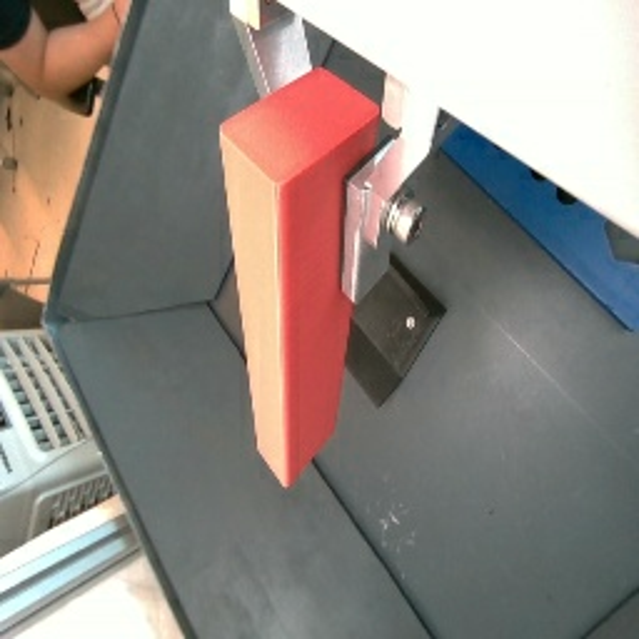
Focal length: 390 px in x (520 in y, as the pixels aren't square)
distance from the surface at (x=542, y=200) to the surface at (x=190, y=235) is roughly forty-four centimetres
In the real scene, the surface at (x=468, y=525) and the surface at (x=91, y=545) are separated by forty-six centimetres, point to point.
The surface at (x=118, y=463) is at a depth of fifty-one centimetres.
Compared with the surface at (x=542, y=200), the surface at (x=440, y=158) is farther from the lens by nine centimetres.
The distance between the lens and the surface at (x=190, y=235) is fifty-six centimetres.
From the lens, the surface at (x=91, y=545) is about forty-nine centimetres away.
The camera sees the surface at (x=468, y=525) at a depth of forty-two centimetres.
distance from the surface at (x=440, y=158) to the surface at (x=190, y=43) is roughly thirty-two centimetres
